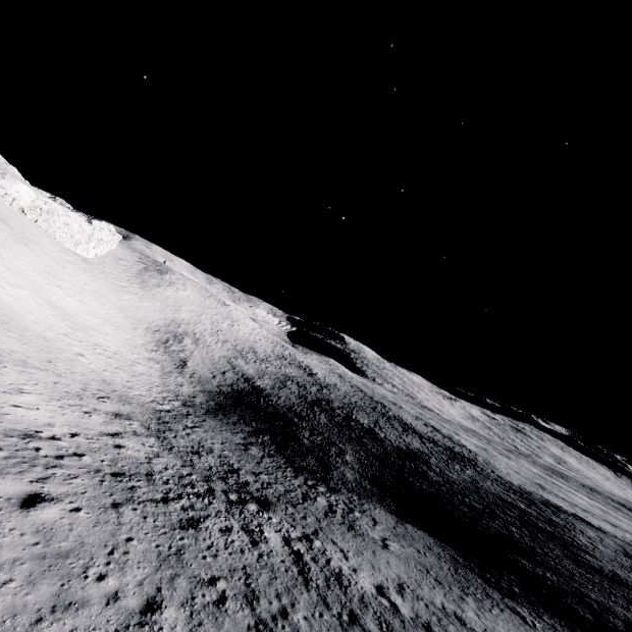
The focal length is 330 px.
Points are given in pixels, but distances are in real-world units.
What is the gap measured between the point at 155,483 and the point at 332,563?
10.1 metres

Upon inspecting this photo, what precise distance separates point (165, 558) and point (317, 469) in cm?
2830

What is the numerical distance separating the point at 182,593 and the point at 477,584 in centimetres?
2106

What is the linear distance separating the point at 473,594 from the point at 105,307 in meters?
61.1

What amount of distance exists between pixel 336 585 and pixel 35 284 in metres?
46.2

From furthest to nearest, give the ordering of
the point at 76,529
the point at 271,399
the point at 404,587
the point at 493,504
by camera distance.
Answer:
the point at 271,399 > the point at 493,504 > the point at 404,587 > the point at 76,529

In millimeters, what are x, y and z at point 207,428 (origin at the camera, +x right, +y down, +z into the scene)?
(-12517, 13034, 37578)

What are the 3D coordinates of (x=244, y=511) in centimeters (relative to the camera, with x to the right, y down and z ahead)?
(-421, 1146, 1913)

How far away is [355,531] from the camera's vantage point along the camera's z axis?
23.6m

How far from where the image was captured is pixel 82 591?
813 cm

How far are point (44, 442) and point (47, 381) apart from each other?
39.6 feet

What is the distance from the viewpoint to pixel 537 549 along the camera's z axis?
1244 inches

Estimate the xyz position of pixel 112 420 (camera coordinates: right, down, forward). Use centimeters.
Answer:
(-1551, 800, 2484)

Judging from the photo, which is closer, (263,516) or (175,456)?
(263,516)

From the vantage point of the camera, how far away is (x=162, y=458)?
22148mm

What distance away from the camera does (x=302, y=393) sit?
71.3 metres

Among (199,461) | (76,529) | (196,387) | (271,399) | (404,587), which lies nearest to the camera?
(76,529)

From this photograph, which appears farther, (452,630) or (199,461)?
(199,461)

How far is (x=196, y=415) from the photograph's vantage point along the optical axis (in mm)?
41598

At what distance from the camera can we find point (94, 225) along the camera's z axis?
2508 inches

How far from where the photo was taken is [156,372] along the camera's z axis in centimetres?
5023

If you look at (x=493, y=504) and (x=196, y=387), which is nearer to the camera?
(x=493, y=504)

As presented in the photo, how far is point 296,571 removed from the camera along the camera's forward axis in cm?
1445
